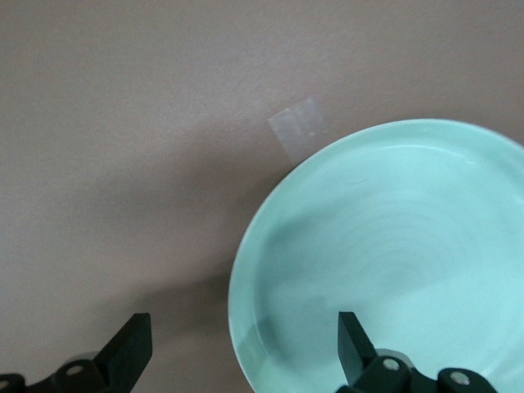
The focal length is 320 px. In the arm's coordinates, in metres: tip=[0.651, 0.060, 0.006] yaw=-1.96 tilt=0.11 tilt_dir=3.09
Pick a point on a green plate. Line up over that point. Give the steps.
Green plate: pixel (393, 255)
Going straight down, the gripper lands at: (244, 320)
Offset right in the image ≈ 0.078 m
Offset up in the image ≈ 0.030 m
Image right, in the arm's axes = (cos(yaw), sin(yaw)) = (cos(-1.96), sin(-1.96)) = (-0.379, -0.925)
Image up, in the arm's axes = (-sin(yaw), cos(yaw)) = (0.925, -0.379)
Move = offset right * image right + offset up * image up = 0.078 * (-0.379, -0.925) + 0.030 * (0.925, -0.379) = (-0.002, -0.084) m
Target = tip + move = (0.651, 0.060) + (-0.002, -0.084) = (0.649, -0.024) m
Distance to move = sqrt((-0.002)^2 + (-0.084)^2) = 0.084 m
Lined up already (within 0.02 m)? 0.084 >= 0.02, so no
